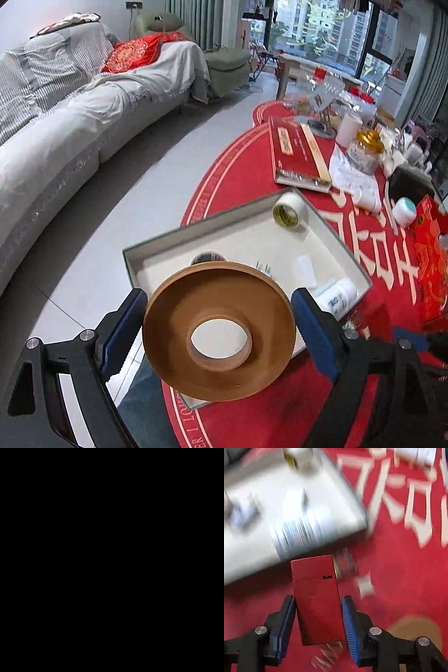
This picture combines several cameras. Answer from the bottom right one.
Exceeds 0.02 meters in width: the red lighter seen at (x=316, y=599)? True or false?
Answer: True
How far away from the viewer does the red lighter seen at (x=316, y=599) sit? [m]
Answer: 0.110 meters
